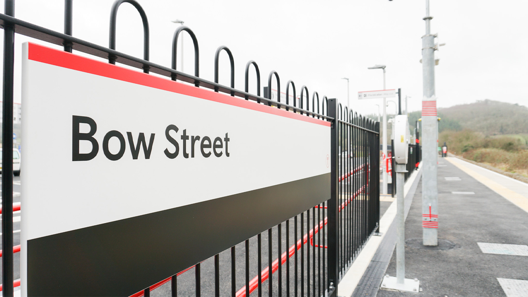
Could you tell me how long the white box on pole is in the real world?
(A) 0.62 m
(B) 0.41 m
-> B
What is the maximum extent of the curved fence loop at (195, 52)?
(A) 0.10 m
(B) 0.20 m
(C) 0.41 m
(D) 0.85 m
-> B
